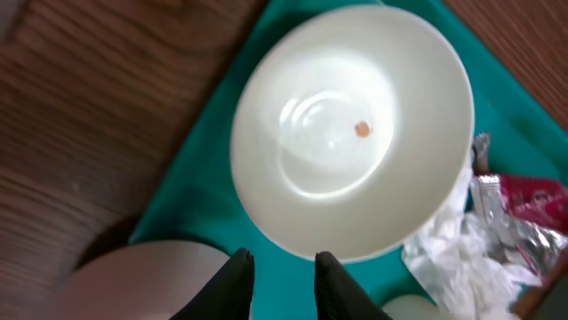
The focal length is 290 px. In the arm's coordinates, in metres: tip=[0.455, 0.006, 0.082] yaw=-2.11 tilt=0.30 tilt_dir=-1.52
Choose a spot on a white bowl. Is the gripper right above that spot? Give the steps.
White bowl: at (351, 133)
Going straight down, the gripper lands at: (247, 177)
Error right in the picture: about 0.059 m
Error up in the picture: about 0.026 m
Picture right, in the arm's axes = (cos(yaw), sin(yaw)) = (cos(-2.11), sin(-2.11)) = (-0.513, -0.858)
Picture up, in the arm's axes = (-sin(yaw), cos(yaw)) = (0.858, -0.513)
Move = error right * picture right + error up * picture up = 0.059 * (-0.513, -0.858) + 0.026 * (0.858, -0.513) = (-0.008, -0.064) m
Target = tip + move = (0.455, 0.006) + (-0.008, -0.064) = (0.447, -0.058) m
Distance to move = sqrt((-0.008)^2 + (-0.064)^2) = 0.064 m
Lined up (within 0.02 m)? 0.064 >= 0.02, so no
